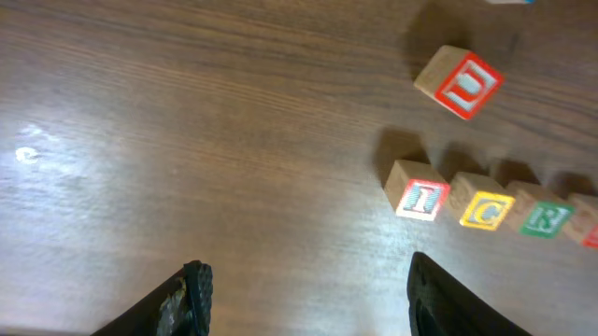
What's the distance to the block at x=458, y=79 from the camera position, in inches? 6.7 in, roughly.
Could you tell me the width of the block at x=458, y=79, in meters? About 0.041 m, judging by the image.
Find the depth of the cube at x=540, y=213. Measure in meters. Looks like 0.217 m.
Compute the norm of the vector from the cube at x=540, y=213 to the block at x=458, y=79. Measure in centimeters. Best guess: 12.8 cm.
